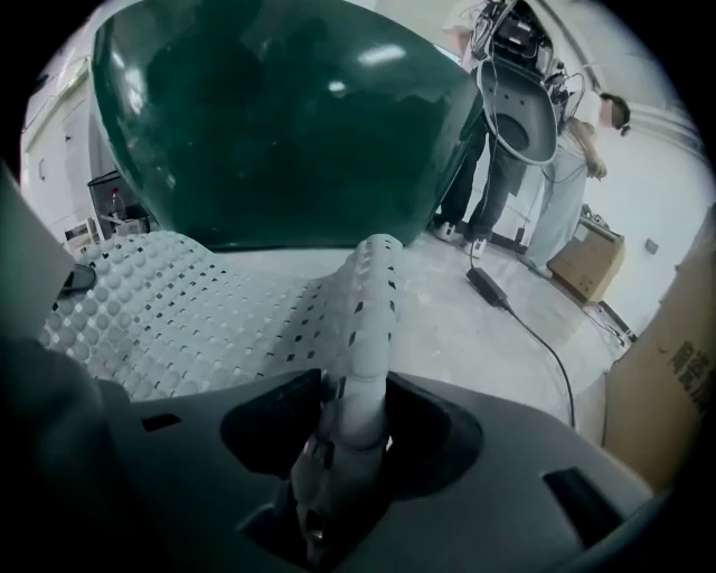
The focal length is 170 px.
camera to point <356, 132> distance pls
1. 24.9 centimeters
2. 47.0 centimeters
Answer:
1
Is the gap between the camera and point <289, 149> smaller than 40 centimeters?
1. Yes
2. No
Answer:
1
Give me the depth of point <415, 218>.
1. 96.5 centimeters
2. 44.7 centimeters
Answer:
2
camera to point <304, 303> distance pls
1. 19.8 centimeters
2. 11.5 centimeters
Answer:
1
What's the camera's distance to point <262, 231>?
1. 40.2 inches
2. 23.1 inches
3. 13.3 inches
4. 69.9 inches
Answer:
3
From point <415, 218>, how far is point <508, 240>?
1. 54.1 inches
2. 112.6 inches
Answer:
1
